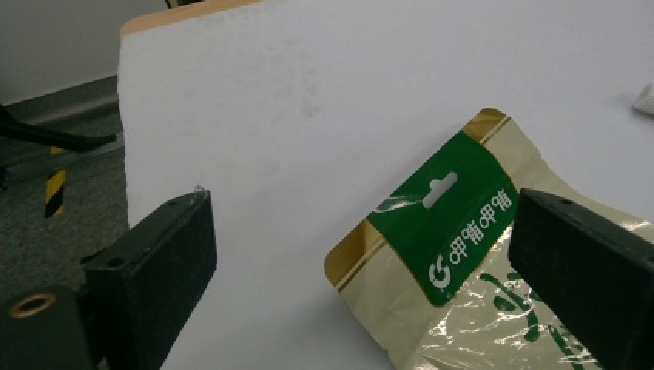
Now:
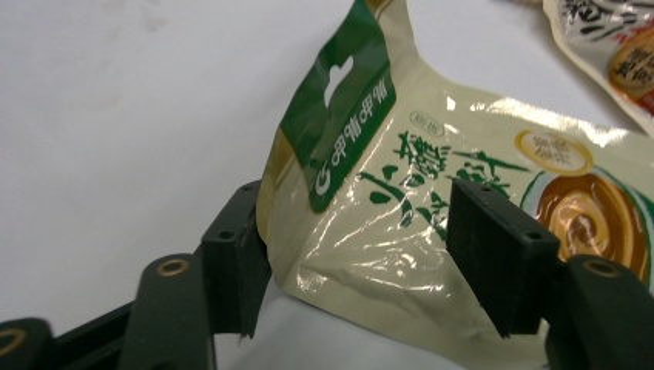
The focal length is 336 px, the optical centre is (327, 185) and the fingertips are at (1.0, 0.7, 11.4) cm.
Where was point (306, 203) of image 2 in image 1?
[421, 294]
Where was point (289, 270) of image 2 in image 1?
[407, 358]
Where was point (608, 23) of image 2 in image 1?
out of view
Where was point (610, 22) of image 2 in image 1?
out of view
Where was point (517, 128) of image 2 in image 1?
out of view
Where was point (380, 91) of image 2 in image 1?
[502, 201]
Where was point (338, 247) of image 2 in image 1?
[460, 343]
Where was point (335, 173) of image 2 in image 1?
[455, 270]
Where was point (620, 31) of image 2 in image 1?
out of view
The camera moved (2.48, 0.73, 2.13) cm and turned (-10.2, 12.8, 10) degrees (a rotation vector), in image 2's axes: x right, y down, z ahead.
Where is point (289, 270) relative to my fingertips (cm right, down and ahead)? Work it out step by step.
Match in image 1: (407, 358)
Lens distortion: small
Corrected for the turn = (407, 358) rotated by (10.2, -12.8, -10) degrees = (349, 275)
Parallax in x = 349 - 289 = 60 px
Pixels from centre = 349 - 327 = 22 px
Depth = (focal length * move right - pixels from centre * move ahead) / parallax = (336 * 2.48 - 22 * 2.13) / 60 = (833.28 - 46.86) / 60 = 786.42 / 60 = 13.1 cm
Right of the camera = (x - centre x) * depth / focal length = (289 - 327) * 13.1 / 336 = -1.5 cm
Down from the camera = (y - centre y) * depth / focal length = (270 - 185) * 13.1 / 336 = 3.3 cm
Offset = (right, down, depth) - fingertips = (-1.5, 3.3, 13.1) - (1.0, 0.7, 11.4) = (-2.5, 2.6, 1.7) cm
Between the fingers? no
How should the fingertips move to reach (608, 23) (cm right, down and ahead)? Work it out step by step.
Match in image 1: out of view, so can't triangulate
Depth: about 18.4 cm
Right of the camera = (x - centre x) * depth / focal length = (608 - 327) * 18.4 / 336 = 15.4 cm
Down from the camera = (y - centre y) * depth / focal length = (23 - 185) * 18.4 / 336 = -8.9 cm
Offset = (right, down, depth) - fingertips = (15.4, -8.9, 18.4) - (1.0, 0.7, 11.4) = (14.4, -9.6, 7.0) cm
Between the fingers? no
